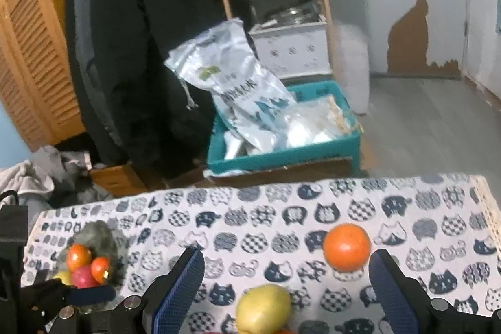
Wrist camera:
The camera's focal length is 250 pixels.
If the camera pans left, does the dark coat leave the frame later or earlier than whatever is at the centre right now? later
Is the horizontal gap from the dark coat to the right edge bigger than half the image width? yes
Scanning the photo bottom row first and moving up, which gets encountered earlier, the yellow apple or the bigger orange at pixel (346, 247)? the yellow apple
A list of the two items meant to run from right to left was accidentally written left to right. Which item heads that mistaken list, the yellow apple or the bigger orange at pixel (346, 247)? the yellow apple
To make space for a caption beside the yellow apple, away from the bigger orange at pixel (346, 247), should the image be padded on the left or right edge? left
